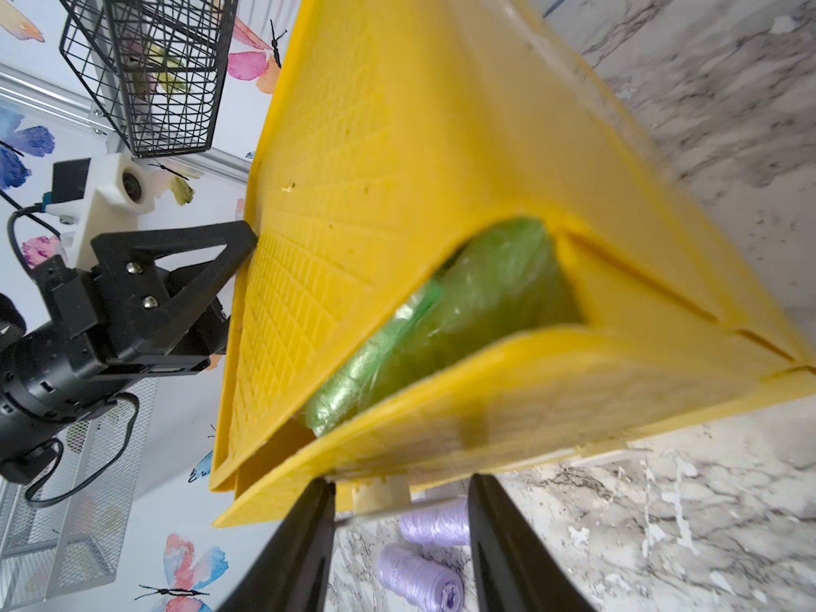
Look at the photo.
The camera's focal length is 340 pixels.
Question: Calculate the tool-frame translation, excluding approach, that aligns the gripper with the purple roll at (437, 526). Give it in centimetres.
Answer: 3.6cm right, 20.4cm down

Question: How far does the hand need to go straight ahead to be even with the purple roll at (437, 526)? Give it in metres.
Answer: 0.123m

